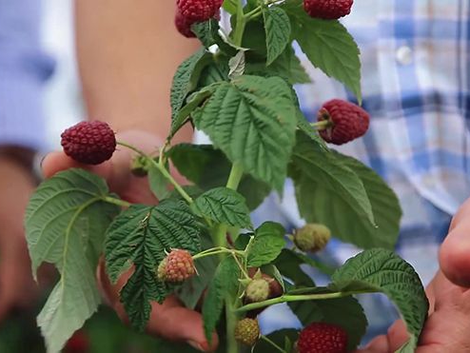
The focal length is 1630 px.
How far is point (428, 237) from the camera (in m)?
0.892
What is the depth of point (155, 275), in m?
0.656
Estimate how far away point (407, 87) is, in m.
0.898
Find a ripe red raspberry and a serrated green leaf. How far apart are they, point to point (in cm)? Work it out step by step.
Ripe red raspberry: pixel (89, 142), depth ~ 69.0 cm
Serrated green leaf: pixel (147, 251), depth ~ 66.1 cm
Difference across the image ~ 5.3 cm
Depth difference = 69.0 - 66.1 = 2.9 cm
Distance = sqrt(difference across the image**2 + depth difference**2) = sqrt(5.3**2 + 2.9**2) = 6.0 cm
